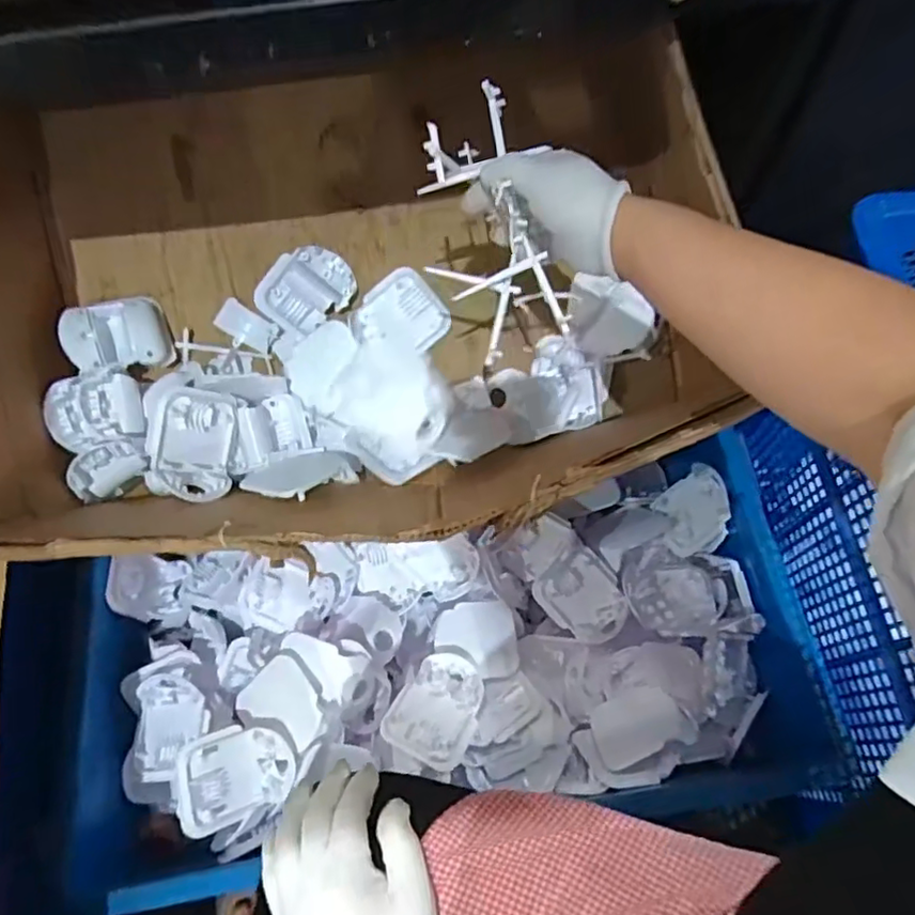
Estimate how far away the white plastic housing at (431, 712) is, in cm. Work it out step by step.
Edge pixels: (468, 660), (411, 757)
Real size ≈ 11.9 cm
Apparent size = √((468 − 411)² + (757 − 660)²) = 113 px
Focal length ≈ 650 px
Depth = focal length × real size / apparent size = 650 × 11.9 / 113 = 68.5 cm
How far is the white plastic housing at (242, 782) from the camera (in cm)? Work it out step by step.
Edge pixels: (175, 809), (294, 755)
Real size ≈ 12.8 cm
Apparent size = √((294 − 175)² + (809 − 755)²) = 131 px
Depth = focal length × real size / apparent size = 650 × 12.8 / 131 = 63.5 cm
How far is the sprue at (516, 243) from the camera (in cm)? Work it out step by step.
Edge pixels: (484, 78), (566, 336)
Real size ≈ 20.2 cm
Apparent size = √((566 − 484)² + (336 − 78)²) = 271 px
Depth = focal length × real size / apparent size = 650 × 20.2 / 271 = 48.5 cm
